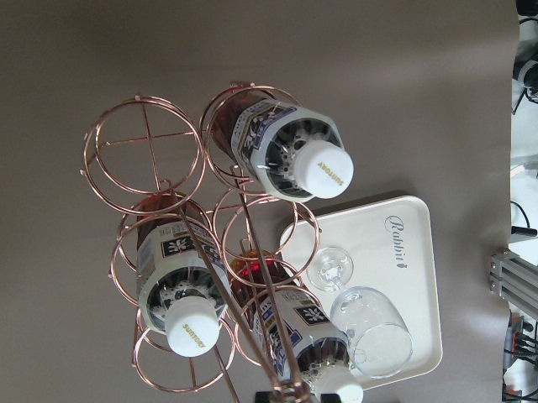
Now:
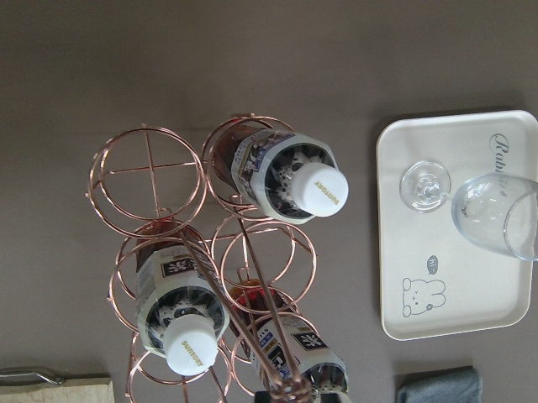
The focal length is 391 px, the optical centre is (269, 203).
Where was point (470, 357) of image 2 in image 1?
[397, 399]
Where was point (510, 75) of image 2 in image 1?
[397, 164]
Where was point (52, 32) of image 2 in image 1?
out of view
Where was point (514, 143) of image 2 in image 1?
[408, 221]
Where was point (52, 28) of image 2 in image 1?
out of view
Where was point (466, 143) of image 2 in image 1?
[363, 228]
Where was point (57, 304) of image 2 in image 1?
out of view
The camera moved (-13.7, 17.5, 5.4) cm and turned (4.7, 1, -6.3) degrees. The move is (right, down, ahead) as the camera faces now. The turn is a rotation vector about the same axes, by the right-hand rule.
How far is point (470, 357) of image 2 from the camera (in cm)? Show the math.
In image 1: (397, 399)
Lens distortion: small
Without the rotation = (397, 399) rotated by (-4.7, -1, 6.3) degrees = (370, 453)
Parallax in x = 370 − 470 = -100 px
Pixels from centre = 370 − 269 = 101 px
Depth = (focal length × move right − pixels from centre × move ahead) / parallax = (391 × (-13.7) − 101 × 5.4) / (-100) = (-5356.7 − 545.4) / (-100) = -5902.1 / (-100) = 59.0 cm
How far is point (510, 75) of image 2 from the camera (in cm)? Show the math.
In image 1: (397, 164)
Lens distortion: small
Without the rotation = (397, 164) rotated by (-4.7, -1, 6.3) degrees = (391, 210)
Parallax in y = 210 − 75 = 135 px
Pixels from centre = 210 − 203 = 7 px
Depth = (focal length × move down − pixels from centre × move ahead) / parallax = (391 × 17.5 − 7 × 5.4) / 135 = (6842.5 − 37.8) / 135 = 6804.7 / 135 = 50.4 cm
